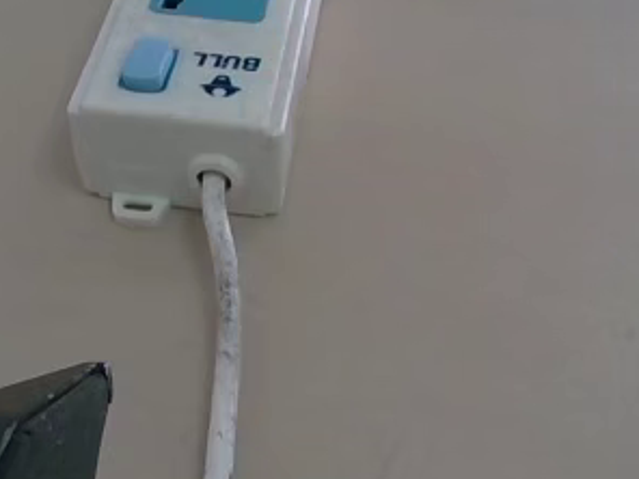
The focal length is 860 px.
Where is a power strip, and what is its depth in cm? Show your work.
Position in the image: (193, 72)
Endpoints: (115, 1), (312, 37)
Apparent span = sqrt((312 - 115)^2 + (37 - 1)^2) = 200 px
Actual span: about 5.4 cm
Distance from the camera = focal length * actual span / apparent span = 860 * 5.4 / 200 = 23.2 cm
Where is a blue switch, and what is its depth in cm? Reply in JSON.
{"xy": [145, 72], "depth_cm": 20.7}
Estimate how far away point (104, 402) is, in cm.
10.1
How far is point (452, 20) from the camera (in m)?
0.29
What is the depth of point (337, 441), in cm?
19.2
